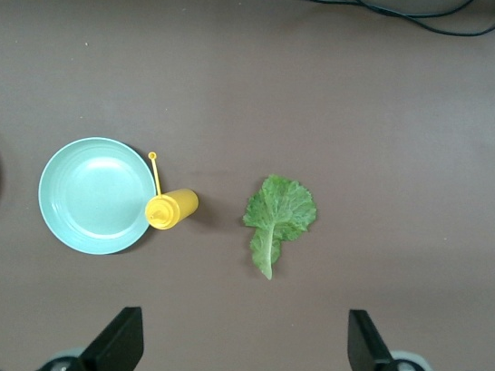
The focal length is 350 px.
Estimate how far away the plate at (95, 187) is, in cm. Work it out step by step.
Physical span ≈ 19.6 cm
Opposite edges: (83, 251), (108, 139)
Span in pixels = √((108 - 83)² + (251 - 139)²) = 115 px
Depth = focal length × physical span / span in pixels = 350 × 19.6 / 115 = 59.7 cm
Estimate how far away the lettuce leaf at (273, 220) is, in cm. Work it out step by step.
Physical span ≈ 14.3 cm
Opposite edges: (251, 251), (300, 185)
Span in pixels = √((300 - 251)² + (251 - 185)²) = 82 px
Depth = focal length × physical span / span in pixels = 350 × 14.3 / 82 = 61.0 cm
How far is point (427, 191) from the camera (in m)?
0.616
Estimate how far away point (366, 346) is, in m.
0.119
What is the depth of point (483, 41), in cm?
60.3
